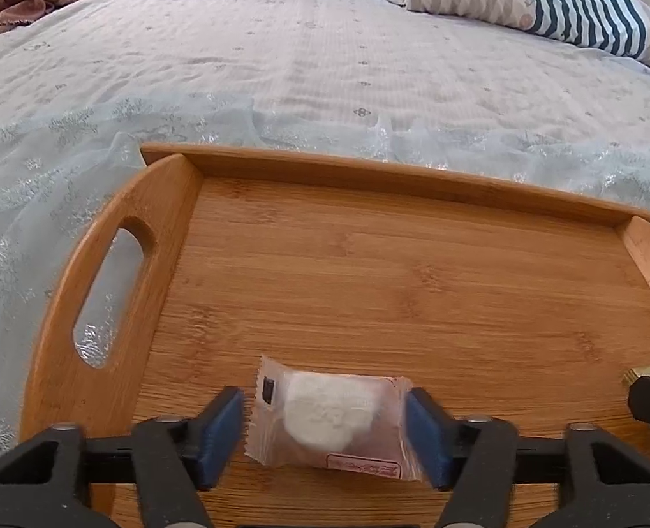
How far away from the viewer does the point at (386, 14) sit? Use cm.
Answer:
79.0 centimeters or so.
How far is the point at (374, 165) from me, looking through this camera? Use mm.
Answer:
Maybe 291 millimeters.
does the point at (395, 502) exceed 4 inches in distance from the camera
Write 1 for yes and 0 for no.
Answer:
1
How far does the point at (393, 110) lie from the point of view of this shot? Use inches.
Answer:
16.4 inches, roughly.
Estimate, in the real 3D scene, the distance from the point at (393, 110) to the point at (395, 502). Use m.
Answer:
Straight line: 0.348 meters.
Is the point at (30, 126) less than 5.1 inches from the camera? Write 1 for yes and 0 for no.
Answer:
0
